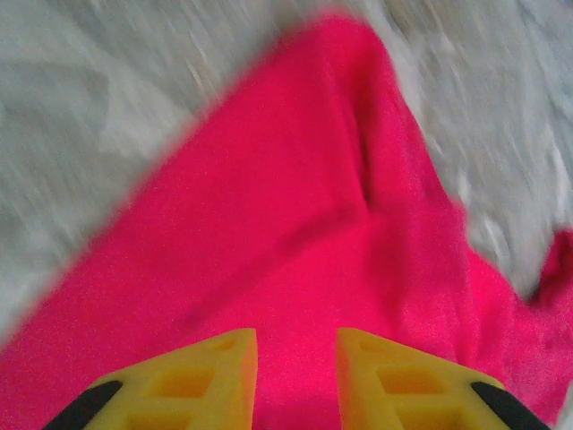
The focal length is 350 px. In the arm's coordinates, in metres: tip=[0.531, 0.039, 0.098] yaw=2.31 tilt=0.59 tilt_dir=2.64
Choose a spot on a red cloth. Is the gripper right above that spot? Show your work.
Red cloth: at (299, 219)
Going straight down, the gripper lands at: (201, 254)
Error right in the image ≈ 0.053 m
Error up in the image ≈ 0.008 m
Image right, in the arm's axes = (cos(yaw), sin(yaw)) = (cos(2.31), sin(2.31)) = (-0.674, 0.739)
Image up, in the arm's axes = (-sin(yaw), cos(yaw)) = (-0.739, -0.674)
Move = error right × image right + error up × image up = 0.053 × (-0.674, 0.739) + 0.008 × (-0.739, -0.674) = (-0.042, 0.034) m
New position = tip + move = (0.531, 0.039) + (-0.042, 0.034) = (0.489, 0.073) m
Length of the move = √((-0.042)² + 0.034²) = 0.054 m
Lined up (within 0.02 m)? 0.054 ≥ 0.02, so no
